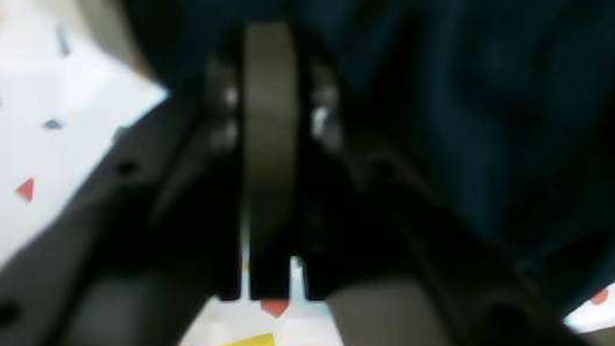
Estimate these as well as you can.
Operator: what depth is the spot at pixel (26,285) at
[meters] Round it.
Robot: about 0.07 meters
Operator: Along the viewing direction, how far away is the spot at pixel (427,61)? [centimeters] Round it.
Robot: about 18 centimeters
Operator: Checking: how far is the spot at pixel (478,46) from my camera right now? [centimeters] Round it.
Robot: about 18 centimeters
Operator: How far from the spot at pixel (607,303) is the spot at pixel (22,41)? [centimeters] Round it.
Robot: about 21 centimeters
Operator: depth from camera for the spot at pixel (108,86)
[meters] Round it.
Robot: about 0.17 meters
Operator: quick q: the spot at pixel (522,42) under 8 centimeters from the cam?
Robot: no
